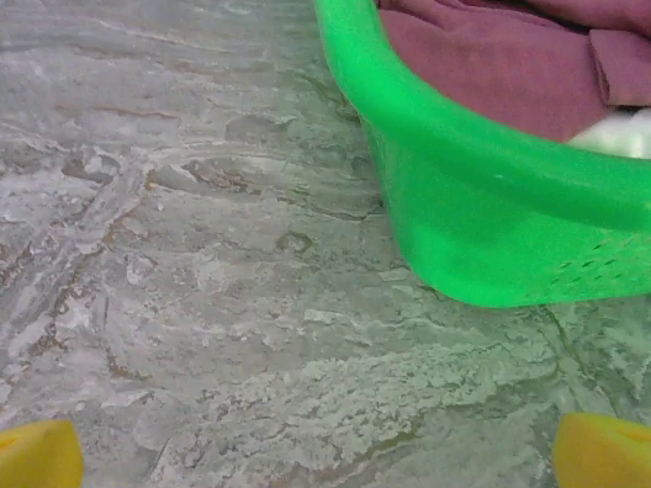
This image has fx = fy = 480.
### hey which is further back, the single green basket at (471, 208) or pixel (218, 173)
pixel (218, 173)

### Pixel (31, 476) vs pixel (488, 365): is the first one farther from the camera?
no

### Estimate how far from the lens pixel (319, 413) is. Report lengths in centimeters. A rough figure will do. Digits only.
15

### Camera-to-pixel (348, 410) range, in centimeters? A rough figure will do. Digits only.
16

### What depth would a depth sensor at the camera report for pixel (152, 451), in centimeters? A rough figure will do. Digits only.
14

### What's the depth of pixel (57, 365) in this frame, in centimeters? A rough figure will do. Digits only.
16

